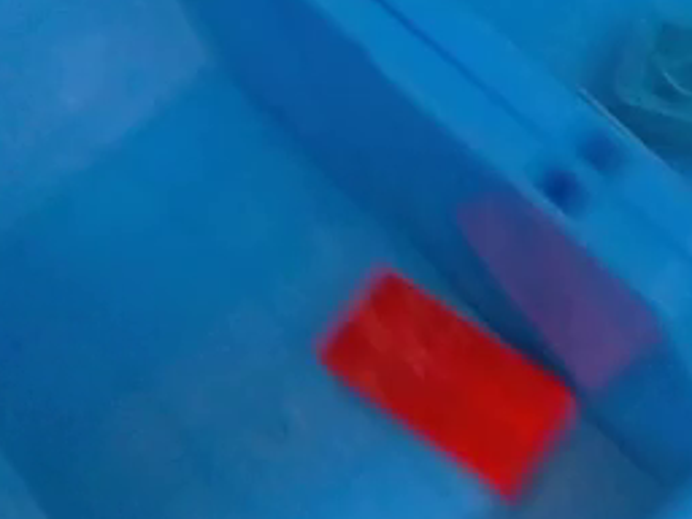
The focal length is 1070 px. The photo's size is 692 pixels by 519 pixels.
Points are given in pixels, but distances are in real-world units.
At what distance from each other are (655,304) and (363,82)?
0.279 ft

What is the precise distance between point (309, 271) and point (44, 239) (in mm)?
85

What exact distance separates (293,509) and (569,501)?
0.07m

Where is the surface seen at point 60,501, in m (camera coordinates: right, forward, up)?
(-0.078, 0.309, -0.068)

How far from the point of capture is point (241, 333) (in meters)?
0.32

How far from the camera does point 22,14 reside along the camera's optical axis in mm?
298

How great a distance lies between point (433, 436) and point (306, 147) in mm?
103

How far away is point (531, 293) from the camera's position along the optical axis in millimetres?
245

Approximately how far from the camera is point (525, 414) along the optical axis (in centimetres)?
27.0

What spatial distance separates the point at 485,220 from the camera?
23.2 cm

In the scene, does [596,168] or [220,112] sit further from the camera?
[220,112]

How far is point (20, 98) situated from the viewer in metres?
0.32

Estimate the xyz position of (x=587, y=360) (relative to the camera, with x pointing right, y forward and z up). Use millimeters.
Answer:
(57, 245, -24)

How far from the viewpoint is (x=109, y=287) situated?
333 mm

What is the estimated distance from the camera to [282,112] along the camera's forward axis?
326 millimetres

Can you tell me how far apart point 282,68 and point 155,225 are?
7.7cm

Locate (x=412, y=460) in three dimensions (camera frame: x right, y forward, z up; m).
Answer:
(0.019, 0.291, -0.055)

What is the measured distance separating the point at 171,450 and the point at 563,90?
6.43 inches

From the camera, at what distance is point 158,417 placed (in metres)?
0.31
